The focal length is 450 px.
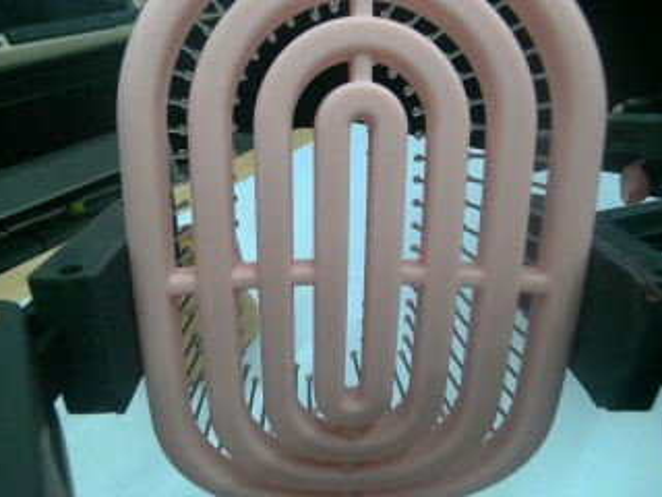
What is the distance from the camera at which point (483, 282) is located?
75 millimetres

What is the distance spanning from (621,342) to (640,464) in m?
0.218

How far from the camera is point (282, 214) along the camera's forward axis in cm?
6.9

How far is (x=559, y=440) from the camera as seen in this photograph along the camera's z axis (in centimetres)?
24.2

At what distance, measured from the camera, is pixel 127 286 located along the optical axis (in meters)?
0.075

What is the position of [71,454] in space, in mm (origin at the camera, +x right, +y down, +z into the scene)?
(-150, 119, 256)

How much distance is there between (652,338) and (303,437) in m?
0.058

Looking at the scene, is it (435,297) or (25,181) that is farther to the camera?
(25,181)

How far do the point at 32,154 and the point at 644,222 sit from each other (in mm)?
1796

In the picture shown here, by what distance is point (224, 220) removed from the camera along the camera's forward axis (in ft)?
0.236

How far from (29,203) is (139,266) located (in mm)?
1802

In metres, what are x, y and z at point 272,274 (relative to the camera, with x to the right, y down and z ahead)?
(-0.009, 0.004, 0.071)

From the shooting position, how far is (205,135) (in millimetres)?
67

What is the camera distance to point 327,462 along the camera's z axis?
0.085 metres

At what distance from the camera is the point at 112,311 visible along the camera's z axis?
0.070 m

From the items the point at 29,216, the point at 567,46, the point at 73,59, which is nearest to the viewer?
the point at 567,46

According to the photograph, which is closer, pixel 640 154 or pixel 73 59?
pixel 640 154

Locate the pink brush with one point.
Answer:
(360, 249)
